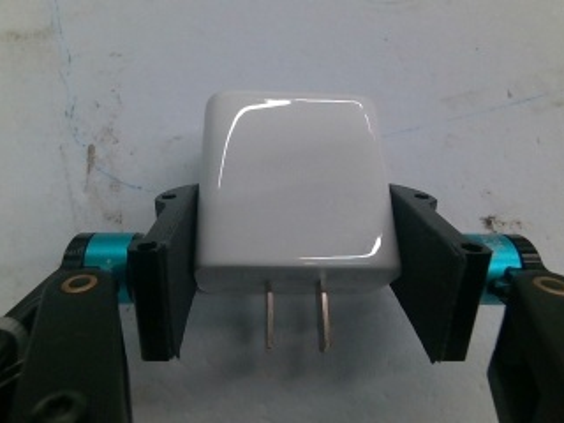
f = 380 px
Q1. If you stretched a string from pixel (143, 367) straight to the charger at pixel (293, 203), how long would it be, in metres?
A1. My estimate is 0.057 metres.

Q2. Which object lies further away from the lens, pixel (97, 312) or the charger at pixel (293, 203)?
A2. My answer is the charger at pixel (293, 203).

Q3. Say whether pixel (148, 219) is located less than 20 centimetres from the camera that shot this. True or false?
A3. True

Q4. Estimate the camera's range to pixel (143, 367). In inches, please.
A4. Roughly 3.7 inches from the viewpoint.

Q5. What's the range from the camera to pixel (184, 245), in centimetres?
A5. Estimated at 7.9 centimetres.

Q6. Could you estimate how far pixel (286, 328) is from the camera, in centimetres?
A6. Around 10.3 centimetres.

